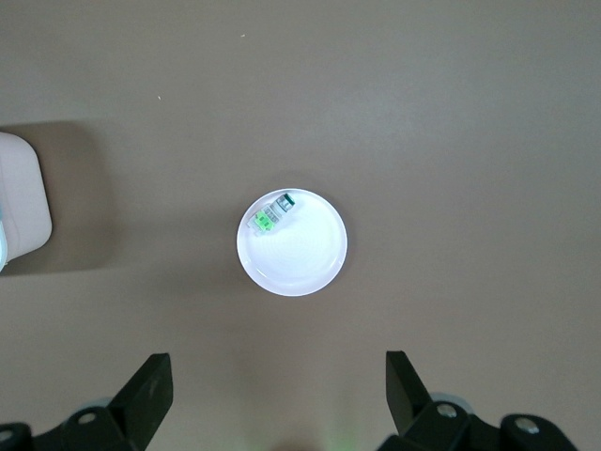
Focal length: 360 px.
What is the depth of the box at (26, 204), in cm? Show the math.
Physical size ~ 18.1 cm
Edges: (26, 142), (26, 254)
Size in the image = 254 - 142 = 112 px
Distance from the camera = focal length * physical size / size in the image = 360 * 18.1 / 112 = 58.2 cm
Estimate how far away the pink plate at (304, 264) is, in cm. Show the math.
Physical size ~ 18.4 cm
Edges: (237, 242), (346, 242)
Size in the image = 346 - 237 = 109 px
Distance from the camera = focal length * physical size / size in the image = 360 * 18.4 / 109 = 60.8 cm
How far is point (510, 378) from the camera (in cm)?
65.9
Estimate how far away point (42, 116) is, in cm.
60.0
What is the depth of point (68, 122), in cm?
60.1
